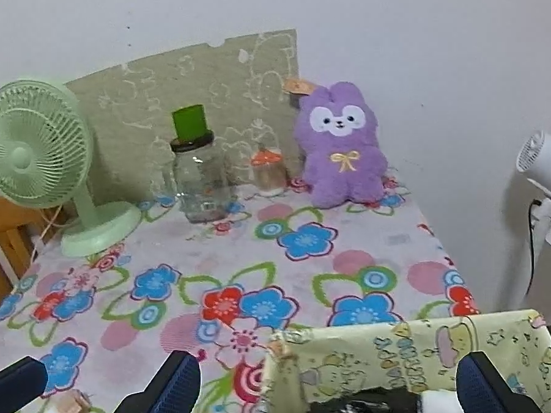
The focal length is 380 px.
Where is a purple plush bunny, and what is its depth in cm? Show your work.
Location: (335, 130)
Endpoints: (305, 152), (376, 138)
Size in pixels = sqrt((376 - 305)^2 + (152 - 138)^2) = 72 px
Real size: about 11.7 cm
Distance = focal length * real size / size in pixels = 380 * 11.7 / 72 = 61.8 cm
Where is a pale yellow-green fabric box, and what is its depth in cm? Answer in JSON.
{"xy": [318, 365], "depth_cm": 26.2}
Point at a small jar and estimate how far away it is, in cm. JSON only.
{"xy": [267, 163], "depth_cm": 59.5}
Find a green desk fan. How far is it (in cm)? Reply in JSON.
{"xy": [32, 127], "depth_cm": 38.3}
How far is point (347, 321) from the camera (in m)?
0.390
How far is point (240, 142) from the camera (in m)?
0.672
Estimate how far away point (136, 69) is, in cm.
56.2
